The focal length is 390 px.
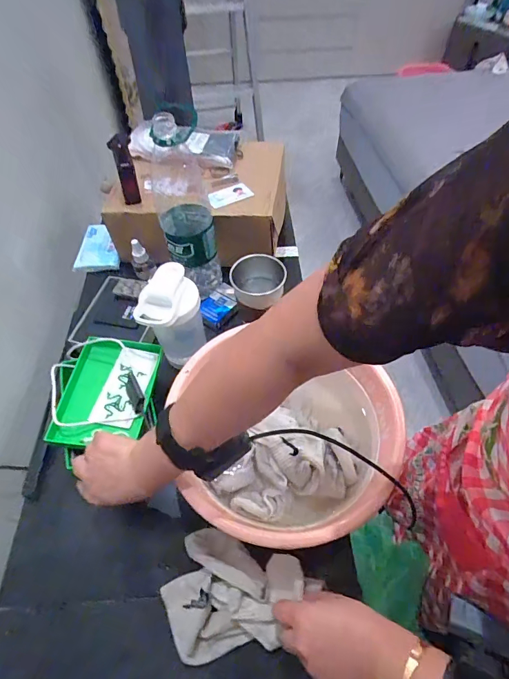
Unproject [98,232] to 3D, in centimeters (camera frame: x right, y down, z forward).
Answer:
(-28.7, -19.7, 71.1)

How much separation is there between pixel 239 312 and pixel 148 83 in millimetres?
607

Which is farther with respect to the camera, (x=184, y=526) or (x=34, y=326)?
(x=34, y=326)

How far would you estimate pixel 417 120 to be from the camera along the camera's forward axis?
3.607ft

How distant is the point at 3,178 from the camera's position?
87.1cm

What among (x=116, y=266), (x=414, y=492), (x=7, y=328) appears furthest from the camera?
(x=7, y=328)

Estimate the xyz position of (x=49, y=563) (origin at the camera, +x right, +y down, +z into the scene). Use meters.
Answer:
(-0.252, 0.275, 0.474)

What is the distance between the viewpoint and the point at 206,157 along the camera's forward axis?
637 millimetres

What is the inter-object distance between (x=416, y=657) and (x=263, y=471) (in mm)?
240

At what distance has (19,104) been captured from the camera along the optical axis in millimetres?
785

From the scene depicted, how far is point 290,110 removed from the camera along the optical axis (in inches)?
44.12

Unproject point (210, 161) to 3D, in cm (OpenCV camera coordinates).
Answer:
(-7.2, -29.1, 63.3)

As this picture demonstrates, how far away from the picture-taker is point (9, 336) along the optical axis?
0.949 meters

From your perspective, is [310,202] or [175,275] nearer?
[175,275]

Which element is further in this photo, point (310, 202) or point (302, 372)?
point (310, 202)

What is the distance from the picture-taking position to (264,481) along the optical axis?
1.680 ft

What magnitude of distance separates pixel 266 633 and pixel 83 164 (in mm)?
975

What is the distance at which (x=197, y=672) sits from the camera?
40.9cm

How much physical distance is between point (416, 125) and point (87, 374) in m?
1.144

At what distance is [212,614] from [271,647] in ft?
0.232

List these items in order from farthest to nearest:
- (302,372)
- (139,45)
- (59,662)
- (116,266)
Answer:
1. (139,45)
2. (116,266)
3. (59,662)
4. (302,372)

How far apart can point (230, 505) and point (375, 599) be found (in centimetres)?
28.9

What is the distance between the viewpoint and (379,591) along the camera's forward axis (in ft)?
1.874
